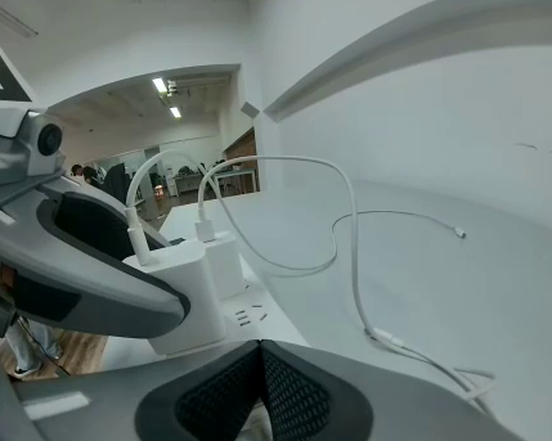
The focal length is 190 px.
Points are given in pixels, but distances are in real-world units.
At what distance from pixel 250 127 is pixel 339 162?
246.9 centimetres

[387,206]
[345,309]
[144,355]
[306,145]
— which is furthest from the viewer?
[306,145]

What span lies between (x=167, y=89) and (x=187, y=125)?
126.9 centimetres

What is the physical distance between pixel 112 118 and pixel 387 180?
6.675 m

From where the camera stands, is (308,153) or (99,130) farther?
(99,130)

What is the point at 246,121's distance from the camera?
345.7 cm

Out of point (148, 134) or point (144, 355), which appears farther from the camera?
point (148, 134)

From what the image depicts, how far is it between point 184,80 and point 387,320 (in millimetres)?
5221

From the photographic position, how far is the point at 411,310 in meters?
0.154

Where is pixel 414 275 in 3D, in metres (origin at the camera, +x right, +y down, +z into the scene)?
(0.173, 0.063, 0.204)

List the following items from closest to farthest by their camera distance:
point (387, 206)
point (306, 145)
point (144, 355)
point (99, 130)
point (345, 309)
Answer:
1. point (144, 355)
2. point (345, 309)
3. point (387, 206)
4. point (306, 145)
5. point (99, 130)

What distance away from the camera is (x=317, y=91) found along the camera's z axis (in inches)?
58.05

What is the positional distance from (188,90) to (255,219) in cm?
560.7

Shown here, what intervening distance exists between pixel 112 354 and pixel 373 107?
4.496 feet

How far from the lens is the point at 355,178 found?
4.107 feet

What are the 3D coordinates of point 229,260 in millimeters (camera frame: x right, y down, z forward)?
(-38, 32, 151)

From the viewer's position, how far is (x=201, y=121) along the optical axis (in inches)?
200.18

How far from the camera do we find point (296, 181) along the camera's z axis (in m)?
2.205

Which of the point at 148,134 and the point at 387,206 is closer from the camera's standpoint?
the point at 387,206

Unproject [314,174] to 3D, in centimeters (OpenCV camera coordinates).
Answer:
(36.1, -43.7, 179.4)

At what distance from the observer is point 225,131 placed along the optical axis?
16.677ft

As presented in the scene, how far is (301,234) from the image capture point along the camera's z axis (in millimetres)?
363

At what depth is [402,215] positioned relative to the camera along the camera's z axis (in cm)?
42.9
